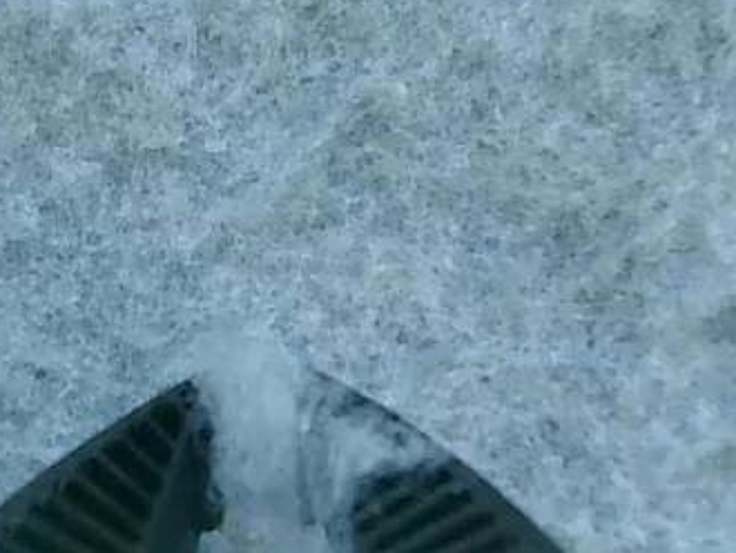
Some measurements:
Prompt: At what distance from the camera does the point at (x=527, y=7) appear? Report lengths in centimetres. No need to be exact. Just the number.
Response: 14

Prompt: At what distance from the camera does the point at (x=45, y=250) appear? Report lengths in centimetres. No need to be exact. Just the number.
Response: 13

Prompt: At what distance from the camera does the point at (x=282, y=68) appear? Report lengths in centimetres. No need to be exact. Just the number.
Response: 13

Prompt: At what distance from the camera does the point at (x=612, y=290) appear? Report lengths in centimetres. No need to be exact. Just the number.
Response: 13

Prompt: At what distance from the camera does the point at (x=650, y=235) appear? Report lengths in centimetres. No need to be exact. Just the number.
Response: 13

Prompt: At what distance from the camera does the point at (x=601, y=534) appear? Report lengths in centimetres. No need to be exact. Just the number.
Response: 13

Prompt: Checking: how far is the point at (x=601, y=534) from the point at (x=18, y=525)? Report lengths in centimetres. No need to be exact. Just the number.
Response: 7

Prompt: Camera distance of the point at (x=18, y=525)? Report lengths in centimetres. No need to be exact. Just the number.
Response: 10

